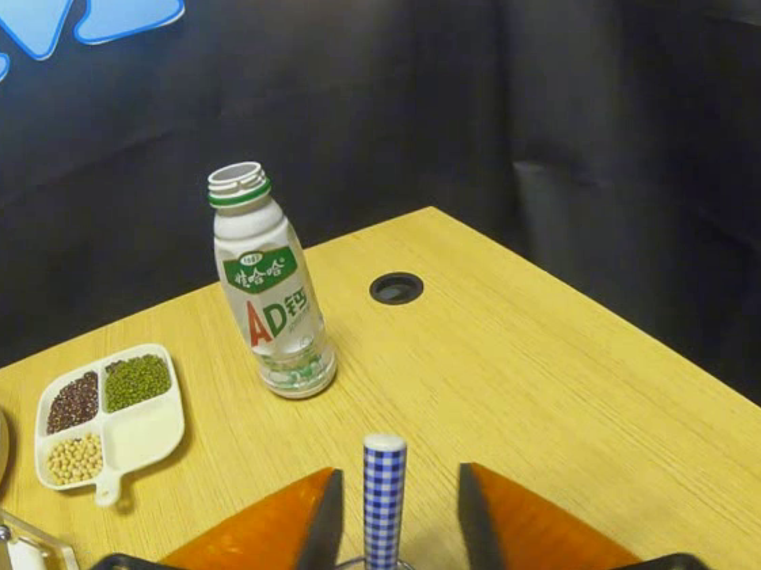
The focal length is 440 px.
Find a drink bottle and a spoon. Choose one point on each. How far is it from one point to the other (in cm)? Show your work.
Drink bottle: pixel (271, 289), depth ≈ 27.9 cm
Spoon: pixel (381, 527), depth ≈ 11.7 cm
Difference across the image ≈ 11.7 cm
Depth difference = 27.9 − 11.7 = 16.2 cm
Straight-line distance = √(difference across the image² + depth difference²) = √(11.7² + 16.2²) = 20.0 cm
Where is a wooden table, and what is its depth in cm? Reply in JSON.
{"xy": [612, 406], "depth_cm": 30.6}
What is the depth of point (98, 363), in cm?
36.3
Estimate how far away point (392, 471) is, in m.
0.12
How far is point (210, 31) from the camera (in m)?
0.44
